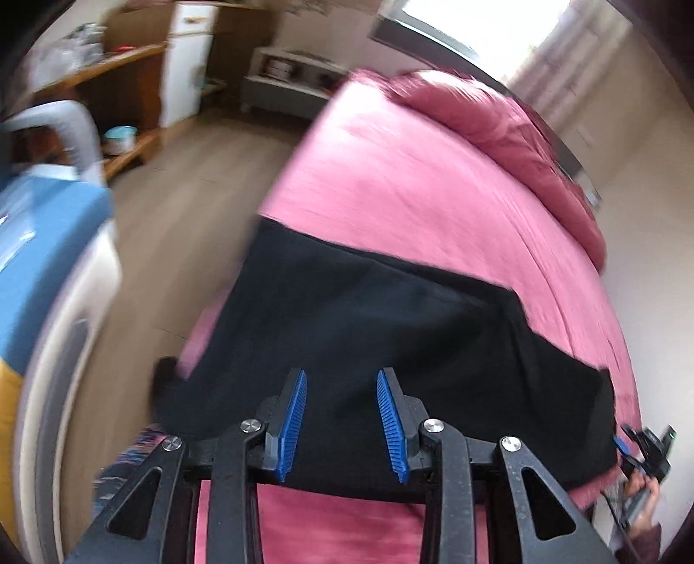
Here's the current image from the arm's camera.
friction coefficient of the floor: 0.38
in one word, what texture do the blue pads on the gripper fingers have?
ridged
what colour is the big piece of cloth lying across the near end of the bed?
black or very dark
The spot at (561, 254) from the bunched dark pink duvet located at (498, 122), distance, in cm? Reply in plain English.
Roughly 62.4 centimetres.
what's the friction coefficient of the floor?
the floor's friction coefficient is 0.38.
Note to self: check how much farther the bunched dark pink duvet located at (498, 122) is from the camera than the pink sheet located at (390, 174). Measure in cm. Reply in plain English.
Looks like 40.2 centimetres.
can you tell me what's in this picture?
a gripper with two fingers is held over a dark cloth spread on a pink bed, with a floor and some furniture off to the left and a window at the top.
